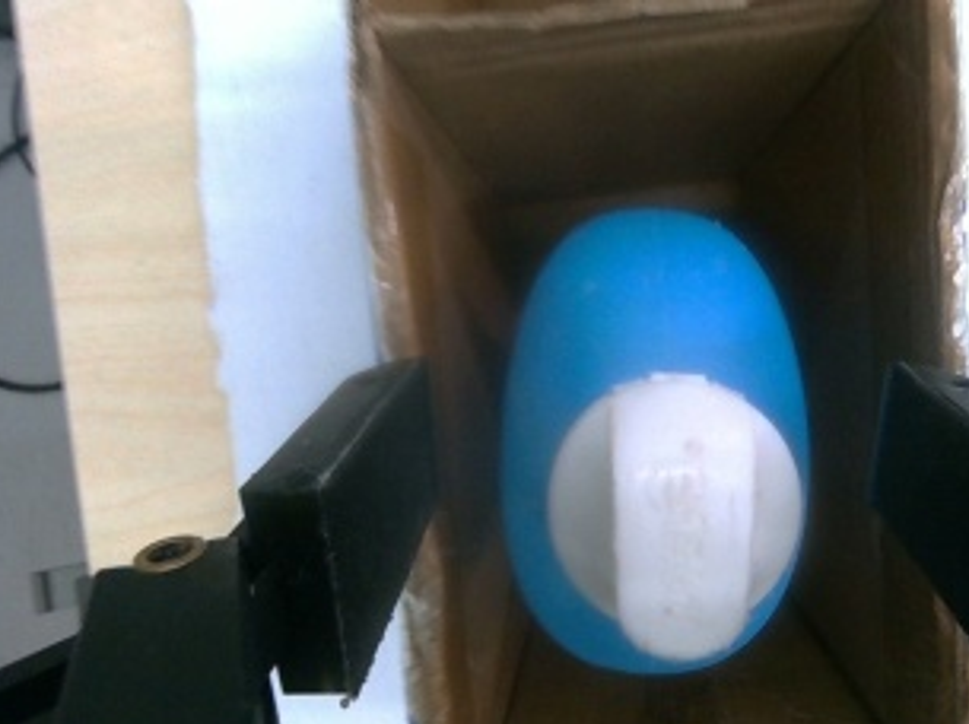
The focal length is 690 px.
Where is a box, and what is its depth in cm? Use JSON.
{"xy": [757, 112], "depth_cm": 17.5}
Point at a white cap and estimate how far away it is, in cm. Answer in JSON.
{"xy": [675, 477], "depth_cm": 8.0}
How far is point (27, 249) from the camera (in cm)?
102.1
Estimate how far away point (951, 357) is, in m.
0.115
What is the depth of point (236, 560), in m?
0.064
